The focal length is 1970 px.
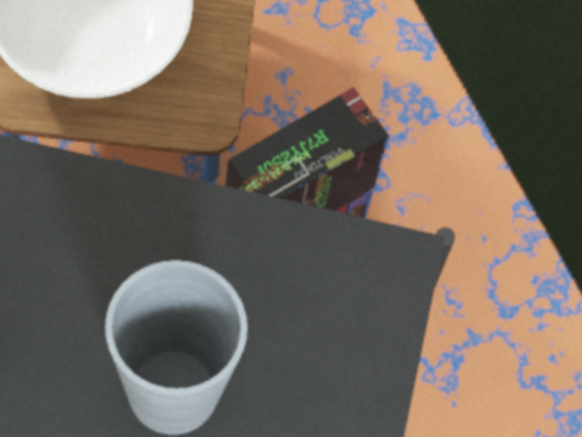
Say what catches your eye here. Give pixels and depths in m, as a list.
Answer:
- cup [176, 342]: 1.037 m

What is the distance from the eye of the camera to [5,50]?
1394 mm

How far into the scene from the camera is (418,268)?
1080 mm

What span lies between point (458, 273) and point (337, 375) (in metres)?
0.434

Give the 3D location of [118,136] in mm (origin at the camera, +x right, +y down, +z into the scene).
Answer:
(-124, -59, 1413)

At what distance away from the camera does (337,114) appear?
51.29 inches

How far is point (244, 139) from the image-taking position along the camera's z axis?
1.503 meters

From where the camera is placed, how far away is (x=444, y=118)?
152.1 centimetres

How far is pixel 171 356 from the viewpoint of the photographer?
104.7 centimetres

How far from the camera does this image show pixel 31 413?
103.4cm

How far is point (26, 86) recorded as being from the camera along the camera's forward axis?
55.99 inches

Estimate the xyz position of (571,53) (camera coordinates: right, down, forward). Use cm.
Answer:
(26.5, -15.6, 188.4)
